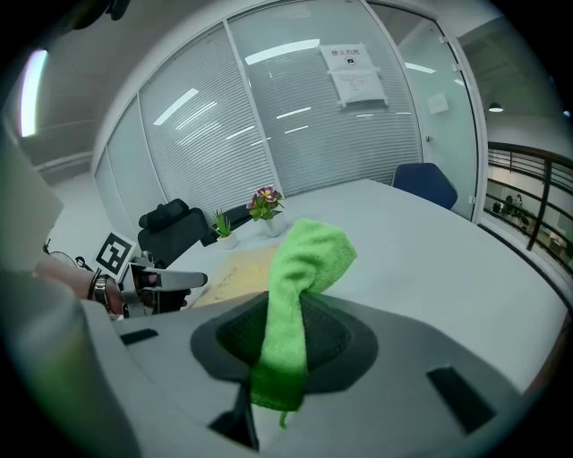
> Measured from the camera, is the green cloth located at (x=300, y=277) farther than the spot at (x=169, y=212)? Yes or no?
no
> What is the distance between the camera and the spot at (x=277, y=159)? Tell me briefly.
About 83.1 cm.
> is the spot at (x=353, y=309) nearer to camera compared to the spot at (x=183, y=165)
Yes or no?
yes
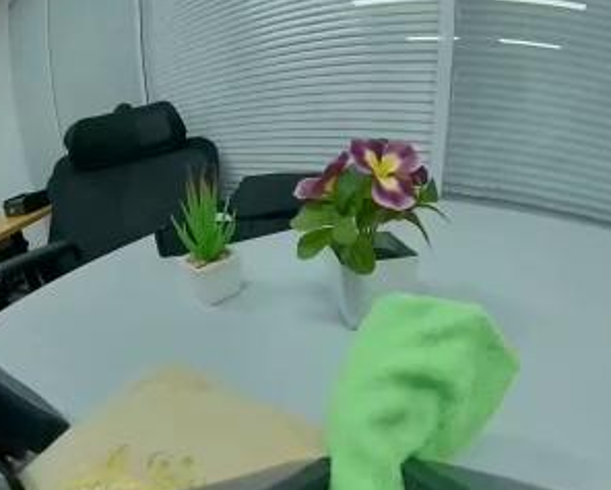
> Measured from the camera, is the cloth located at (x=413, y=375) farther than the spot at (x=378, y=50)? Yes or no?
no
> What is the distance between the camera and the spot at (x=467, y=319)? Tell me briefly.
About 10.5 cm.
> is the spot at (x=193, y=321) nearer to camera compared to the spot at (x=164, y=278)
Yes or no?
yes
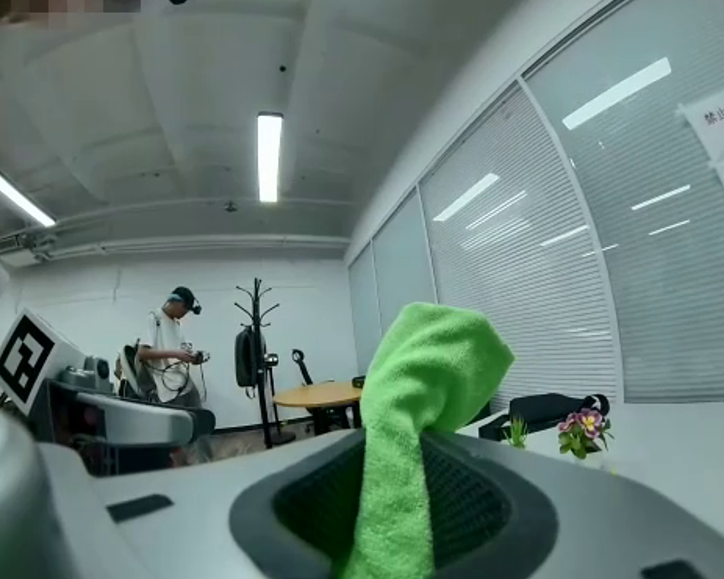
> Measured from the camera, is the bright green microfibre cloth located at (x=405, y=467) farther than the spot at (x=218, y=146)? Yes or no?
no
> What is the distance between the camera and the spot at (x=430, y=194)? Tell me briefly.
About 170.9 cm.
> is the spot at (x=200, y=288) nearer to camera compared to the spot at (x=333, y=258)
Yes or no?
yes
